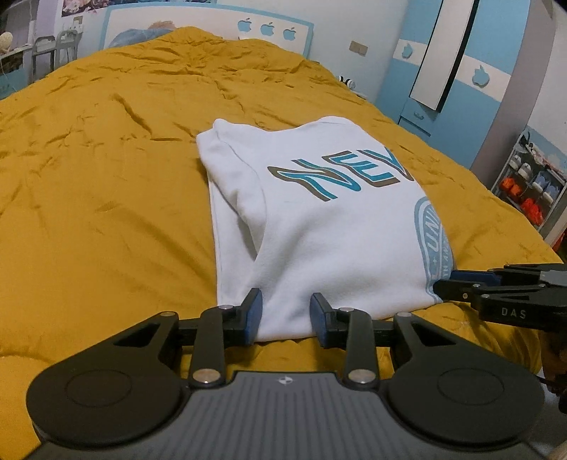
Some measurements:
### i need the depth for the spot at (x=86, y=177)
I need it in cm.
I'd say 21.5cm.

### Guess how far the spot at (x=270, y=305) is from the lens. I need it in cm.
15.3cm.

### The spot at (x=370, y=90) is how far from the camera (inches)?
79.9in from the camera.

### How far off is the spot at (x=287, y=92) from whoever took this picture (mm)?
Its depth is about 767mm.

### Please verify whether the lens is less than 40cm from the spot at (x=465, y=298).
Yes.

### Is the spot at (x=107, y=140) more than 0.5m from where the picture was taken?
No.

